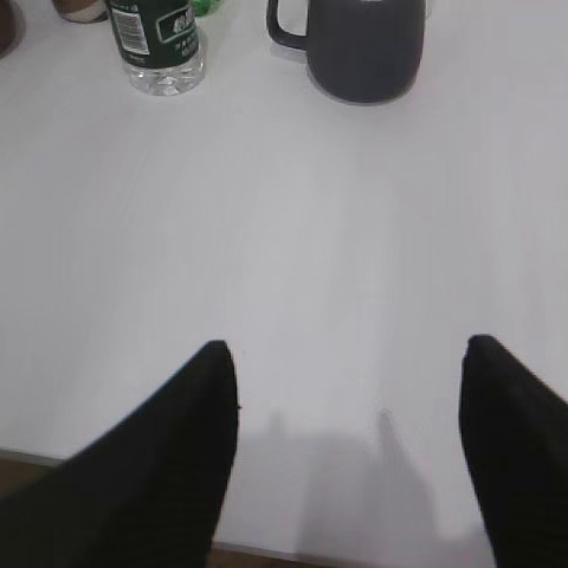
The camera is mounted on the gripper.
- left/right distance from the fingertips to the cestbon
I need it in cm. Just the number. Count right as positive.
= -12.6
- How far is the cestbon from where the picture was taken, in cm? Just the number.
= 40.0
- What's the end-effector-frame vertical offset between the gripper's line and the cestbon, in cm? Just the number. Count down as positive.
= -4.3
